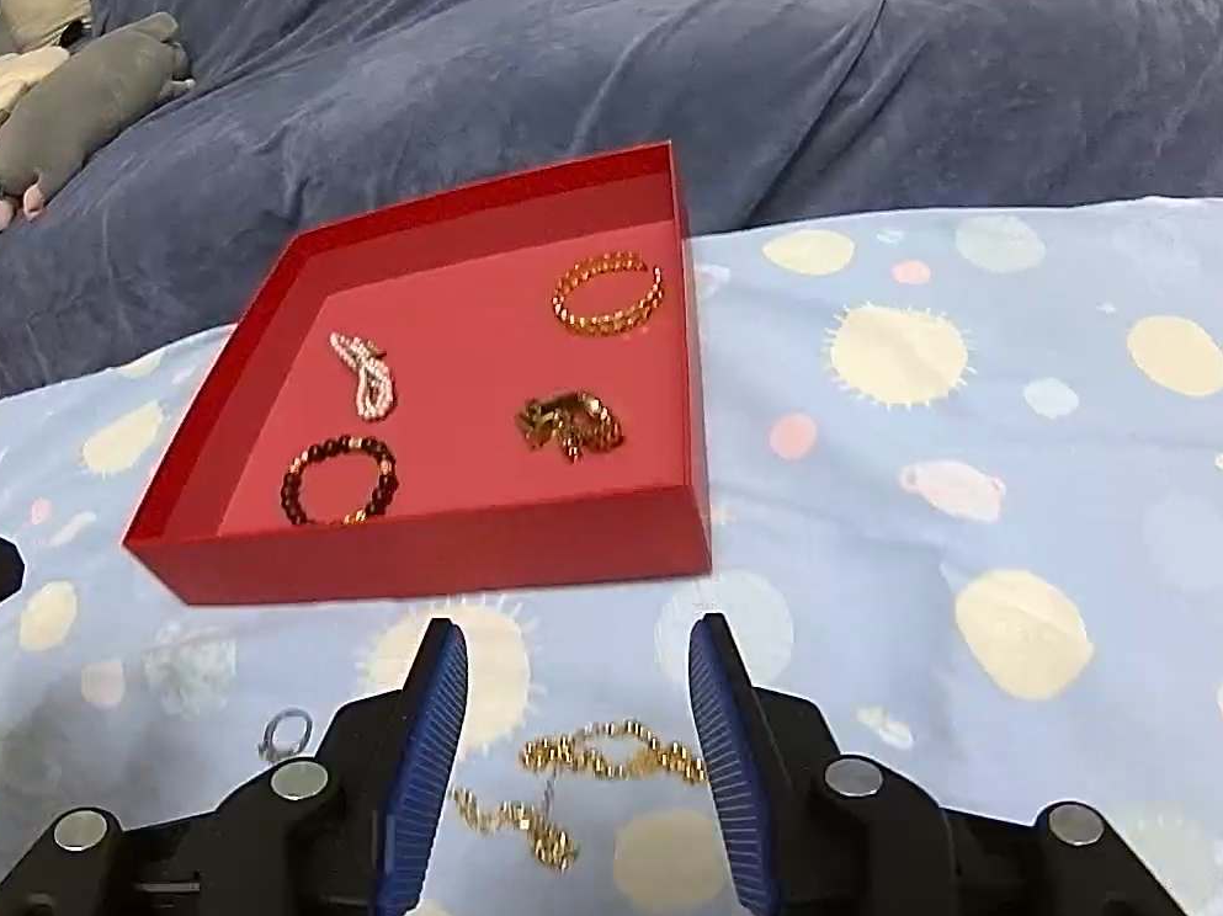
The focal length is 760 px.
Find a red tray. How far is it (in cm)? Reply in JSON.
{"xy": [452, 557], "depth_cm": 25.9}
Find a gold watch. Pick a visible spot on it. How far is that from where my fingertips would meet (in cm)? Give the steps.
Where the fingertips would meet: at (581, 646), depth ≈ 12.9 cm
Gold watch: at (569, 424), depth ≈ 31.6 cm
Forward = object depth − fingertip depth = 31.6 − 12.9 = 18.7 cm
Right of the fingertips ≈ -0.3 cm
Down from the fingertips ≈ -4.2 cm
Straight-line distance = √(forward² + right² + down²) = √(18.7² + (-0.3)² + (-4.2)²) = 19.2 cm
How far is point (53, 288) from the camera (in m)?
0.955
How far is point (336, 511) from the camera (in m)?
0.329
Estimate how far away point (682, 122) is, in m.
0.740
